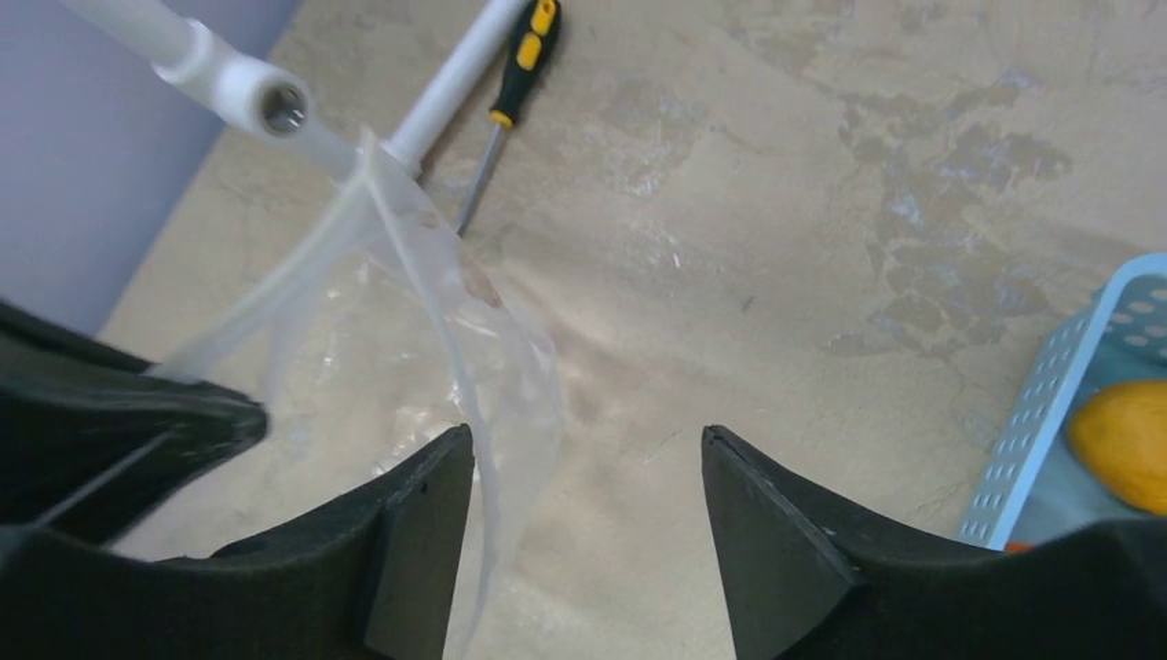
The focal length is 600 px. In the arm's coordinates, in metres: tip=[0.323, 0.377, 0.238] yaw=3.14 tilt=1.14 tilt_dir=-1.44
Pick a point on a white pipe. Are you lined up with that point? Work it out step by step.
White pipe: at (227, 76)
Where the gripper would land if it went straight down: (692, 490)
Error right in the picture ≈ -0.195 m
Error up in the picture ≈ 0.192 m
Picture right, in the arm's axes = (cos(yaw), sin(yaw)) = (cos(3.14), sin(3.14)) = (-1.000, 0.002)
Picture up, in the arm's axes = (-sin(yaw), cos(yaw)) = (-0.002, -1.000)
Move = error right · picture right + error up · picture up = -0.195 · (-1.000, 0.002) + 0.192 · (-0.002, -1.000) = (0.195, -0.192) m
New position = tip + move = (0.323, 0.377) + (0.195, -0.192) = (0.518, 0.185) m
Length of the move = √(0.195² + (-0.192)²) = 0.274 m
Lined up (within 0.02 m)? 0.274 ≥ 0.02, so no
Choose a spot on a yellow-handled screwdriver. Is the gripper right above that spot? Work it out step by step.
Yellow-handled screwdriver: at (520, 62)
Where the gripper would land if it went straight down: (692, 490)
Error right in the picture ≈ -0.099 m
Error up in the picture ≈ 0.293 m
Picture right, in the arm's axes = (cos(yaw), sin(yaw)) = (cos(3.14), sin(3.14)) = (-1.000, 0.002)
Picture up, in the arm's axes = (-sin(yaw), cos(yaw)) = (-0.002, -1.000)
Move = error right · picture right + error up · picture up = -0.099 · (-1.000, 0.002) + 0.293 · (-0.002, -1.000) = (0.098, -0.293) m
New position = tip + move = (0.323, 0.377) + (0.098, -0.293) = (0.421, 0.084) m
Length of the move = √(0.098² + (-0.293)²) = 0.309 m
Lined up (within 0.02 m)? 0.309 ≥ 0.02, so no
